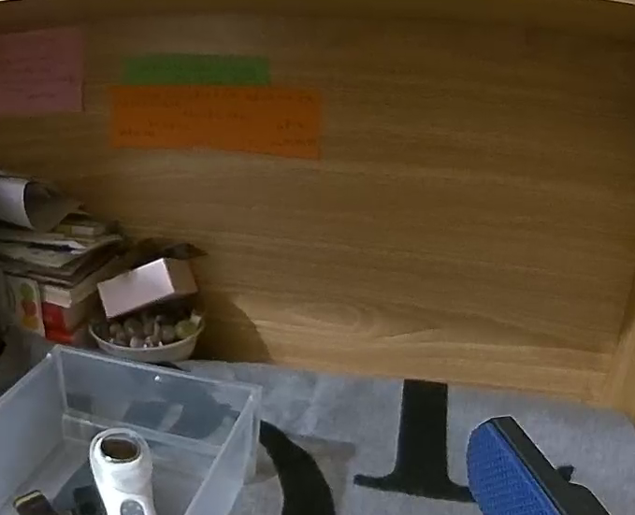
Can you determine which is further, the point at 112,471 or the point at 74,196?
the point at 74,196

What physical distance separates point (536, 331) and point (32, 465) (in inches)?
18.27

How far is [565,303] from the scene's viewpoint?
0.524m

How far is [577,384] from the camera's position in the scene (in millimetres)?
545

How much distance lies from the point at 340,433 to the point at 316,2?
1.087 feet

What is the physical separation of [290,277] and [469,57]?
0.265 meters

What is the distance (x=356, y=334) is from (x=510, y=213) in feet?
0.620

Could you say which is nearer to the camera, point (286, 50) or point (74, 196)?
point (286, 50)

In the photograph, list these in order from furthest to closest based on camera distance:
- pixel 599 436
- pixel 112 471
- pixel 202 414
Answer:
pixel 599 436
pixel 202 414
pixel 112 471

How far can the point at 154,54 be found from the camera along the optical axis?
0.505 metres

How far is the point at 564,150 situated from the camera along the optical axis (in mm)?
481

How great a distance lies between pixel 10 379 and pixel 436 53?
1.540 ft

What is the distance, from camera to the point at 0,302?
465 mm

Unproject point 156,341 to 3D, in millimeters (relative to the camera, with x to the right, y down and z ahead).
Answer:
(-142, 75, 494)

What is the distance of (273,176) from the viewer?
0.529m

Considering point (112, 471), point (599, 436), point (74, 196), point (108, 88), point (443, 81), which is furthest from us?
point (74, 196)

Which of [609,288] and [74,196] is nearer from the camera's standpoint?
[609,288]

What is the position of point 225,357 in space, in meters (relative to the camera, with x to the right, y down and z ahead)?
(-0.095, 0.105, 0.592)

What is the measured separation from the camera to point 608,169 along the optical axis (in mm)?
478

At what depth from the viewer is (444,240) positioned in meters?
0.525

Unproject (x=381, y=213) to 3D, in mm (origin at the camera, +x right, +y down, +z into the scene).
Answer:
(59, -40, 526)

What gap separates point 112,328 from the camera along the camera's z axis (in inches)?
19.77

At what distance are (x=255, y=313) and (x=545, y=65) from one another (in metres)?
0.365
